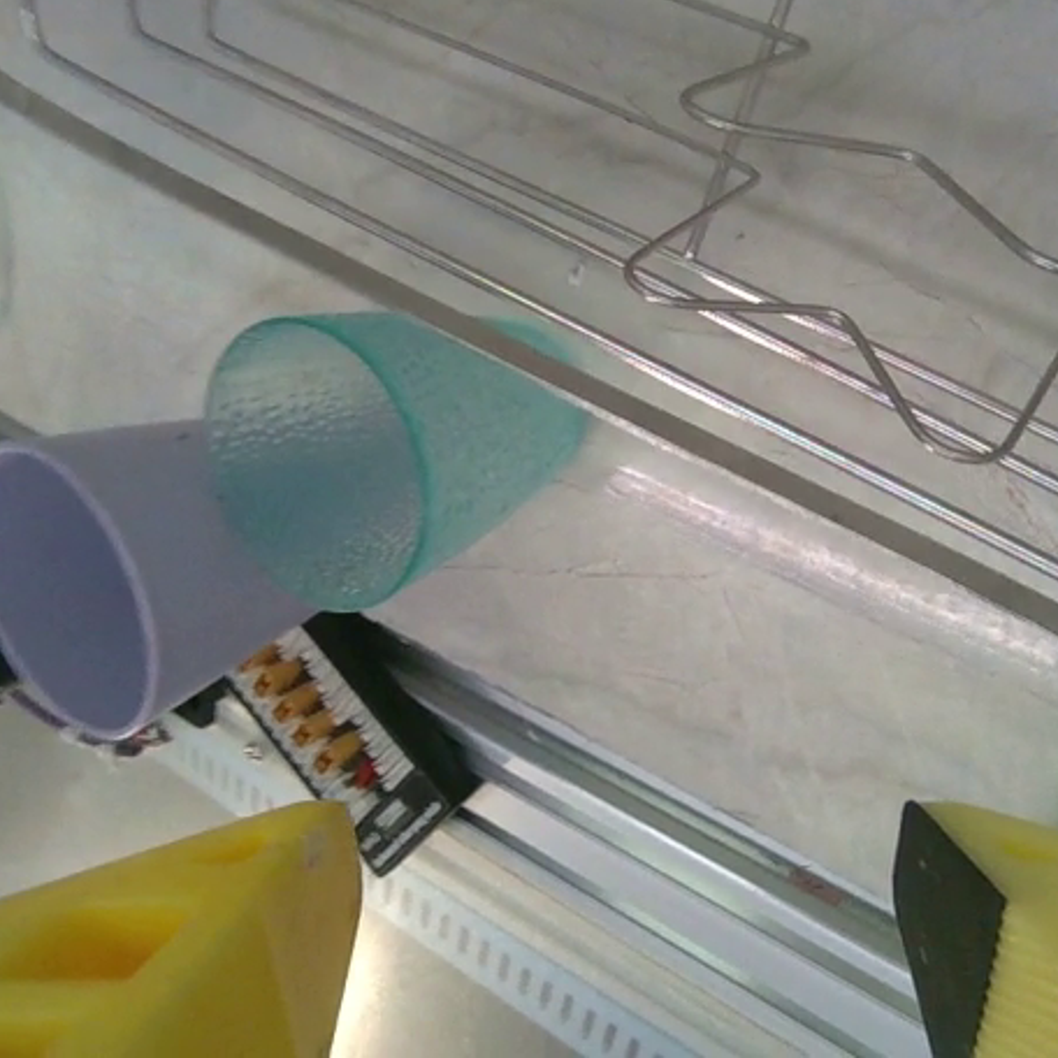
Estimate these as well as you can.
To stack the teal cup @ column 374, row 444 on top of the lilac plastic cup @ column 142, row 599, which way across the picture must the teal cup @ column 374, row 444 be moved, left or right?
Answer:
left
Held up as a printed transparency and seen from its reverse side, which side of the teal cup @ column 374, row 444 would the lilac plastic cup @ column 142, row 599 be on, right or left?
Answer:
right
